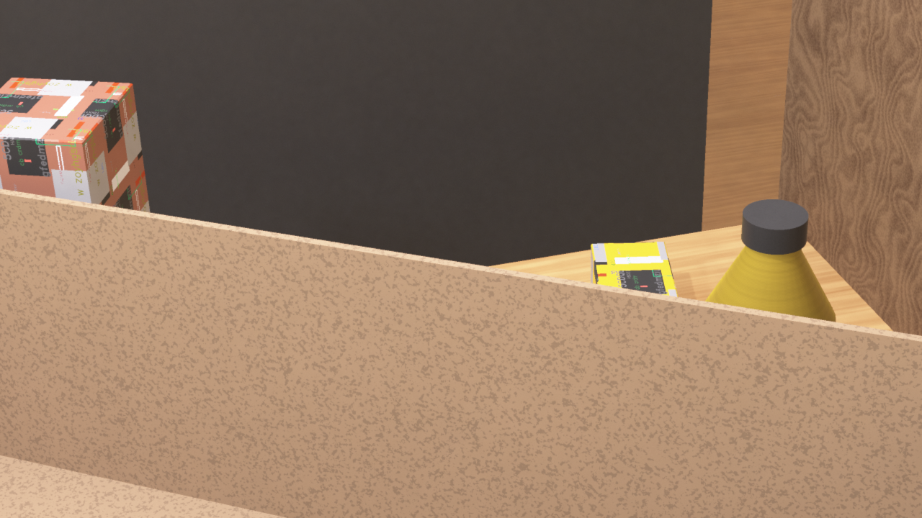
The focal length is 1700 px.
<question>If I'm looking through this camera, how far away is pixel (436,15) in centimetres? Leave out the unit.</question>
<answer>121.0</answer>
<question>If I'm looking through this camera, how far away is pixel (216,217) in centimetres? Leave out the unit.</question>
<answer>123.8</answer>
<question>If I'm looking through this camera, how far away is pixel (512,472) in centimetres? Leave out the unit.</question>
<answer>80.9</answer>
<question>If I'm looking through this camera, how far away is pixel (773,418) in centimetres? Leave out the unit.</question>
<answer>74.2</answer>
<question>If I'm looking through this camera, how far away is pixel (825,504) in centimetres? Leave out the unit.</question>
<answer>75.4</answer>
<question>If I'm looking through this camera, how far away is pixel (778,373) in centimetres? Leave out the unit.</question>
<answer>73.0</answer>
